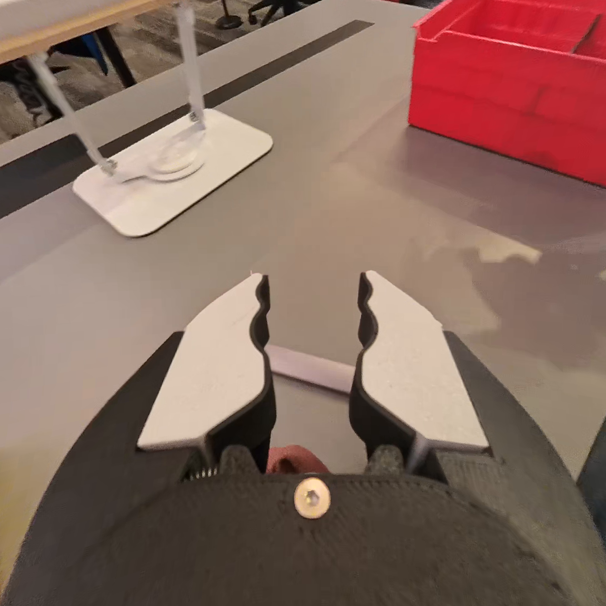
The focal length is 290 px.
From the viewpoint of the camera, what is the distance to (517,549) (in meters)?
0.043

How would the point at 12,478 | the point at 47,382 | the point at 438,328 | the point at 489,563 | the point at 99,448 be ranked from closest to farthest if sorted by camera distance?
the point at 489,563, the point at 99,448, the point at 438,328, the point at 12,478, the point at 47,382

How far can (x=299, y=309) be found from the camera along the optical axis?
25.7 cm

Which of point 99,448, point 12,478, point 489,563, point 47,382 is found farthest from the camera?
point 47,382

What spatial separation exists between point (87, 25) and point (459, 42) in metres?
0.329

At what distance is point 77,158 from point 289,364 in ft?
1.425

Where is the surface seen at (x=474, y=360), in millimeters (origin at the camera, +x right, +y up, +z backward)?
(48, -16, -79)

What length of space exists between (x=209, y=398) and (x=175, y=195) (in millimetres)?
337

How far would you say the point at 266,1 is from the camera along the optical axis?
92.41 inches

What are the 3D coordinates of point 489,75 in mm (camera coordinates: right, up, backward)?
(188, 229, -277)

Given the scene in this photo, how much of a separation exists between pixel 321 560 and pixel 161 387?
53mm

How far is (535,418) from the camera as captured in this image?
19.4 cm

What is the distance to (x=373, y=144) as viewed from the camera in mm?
366

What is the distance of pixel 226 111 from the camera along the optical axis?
0.441m

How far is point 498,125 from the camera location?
304mm

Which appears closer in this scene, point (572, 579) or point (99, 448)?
point (572, 579)

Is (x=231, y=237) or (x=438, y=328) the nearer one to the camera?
(x=438, y=328)

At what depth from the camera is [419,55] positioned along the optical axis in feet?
1.018

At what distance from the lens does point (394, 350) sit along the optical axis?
0.272 ft

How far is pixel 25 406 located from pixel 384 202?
0.372m

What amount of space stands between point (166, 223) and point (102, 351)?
0.495 ft

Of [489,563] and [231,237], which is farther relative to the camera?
[231,237]

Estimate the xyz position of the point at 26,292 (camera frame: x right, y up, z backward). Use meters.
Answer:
(-0.272, 0.011, -0.298)
